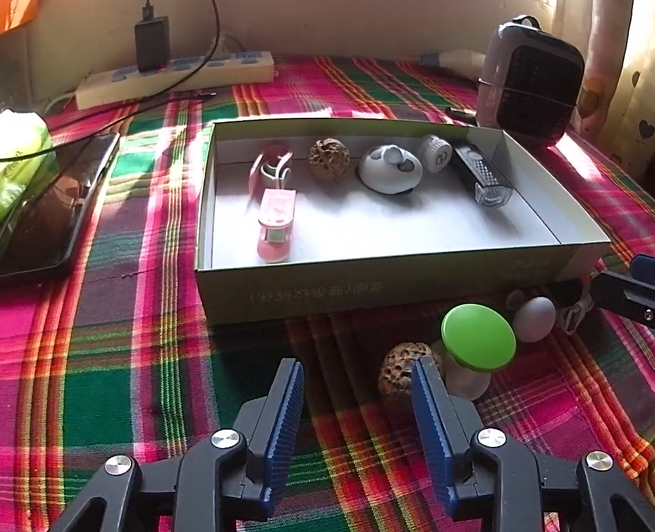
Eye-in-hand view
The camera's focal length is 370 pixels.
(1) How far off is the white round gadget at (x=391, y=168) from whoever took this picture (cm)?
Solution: The white round gadget at (x=391, y=168) sits about 23.8 centimetres away.
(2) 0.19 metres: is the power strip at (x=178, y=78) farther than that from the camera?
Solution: Yes
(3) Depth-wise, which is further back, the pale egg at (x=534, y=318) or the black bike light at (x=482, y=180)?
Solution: The black bike light, I'd say.
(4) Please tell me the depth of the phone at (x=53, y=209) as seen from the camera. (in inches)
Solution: Somewhere near 7.9 inches.
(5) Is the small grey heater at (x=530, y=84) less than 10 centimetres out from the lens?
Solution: No
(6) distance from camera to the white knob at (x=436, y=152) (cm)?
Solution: Maybe 25.3 centimetres.
